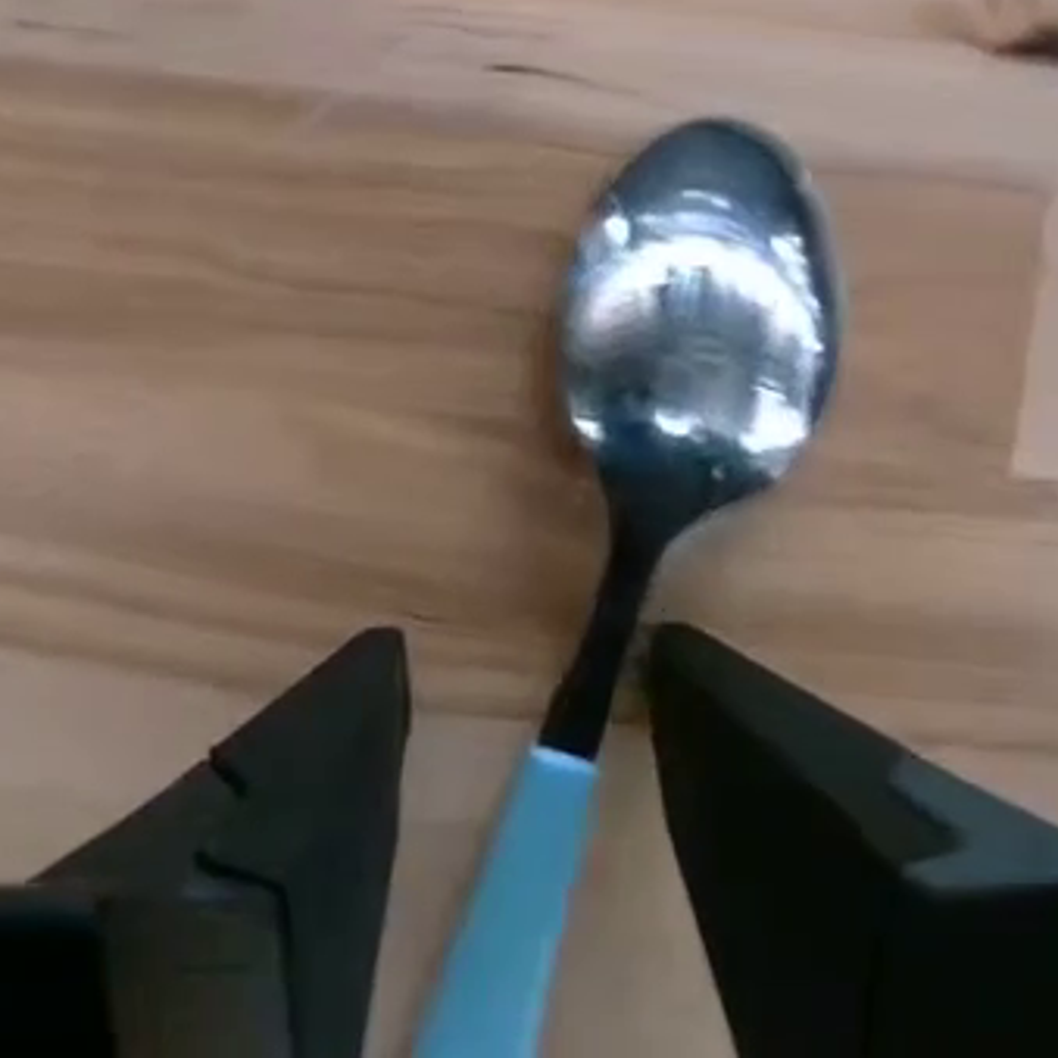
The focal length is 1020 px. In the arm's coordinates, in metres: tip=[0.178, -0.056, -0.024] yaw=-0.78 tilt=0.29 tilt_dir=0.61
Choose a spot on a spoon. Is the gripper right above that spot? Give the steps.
Spoon: at (700, 329)
Going straight down, the gripper lands at: (528, 672)
Gap right in the image ≈ 0.014 m
Gap up in the image ≈ 0.036 m
Image right, in the arm's axes = (cos(yaw), sin(yaw)) = (cos(-0.78), sin(-0.78)) = (0.711, -0.703)
Image up, in the arm's axes = (-sin(yaw), cos(yaw)) = (0.703, 0.711)
Move = gap right * image right + gap up * image up = 0.014 * (0.711, -0.703) + 0.036 * (0.703, 0.711) = (0.035, 0.016) m
Target = tip + move = (0.178, -0.056) + (0.035, 0.016) = (0.213, -0.040) m
Length of the move = sqrt(0.035^2 + 0.016^2) = 0.038 m
Lined up (within 0.02 m)? 0.038 >= 0.02, so no
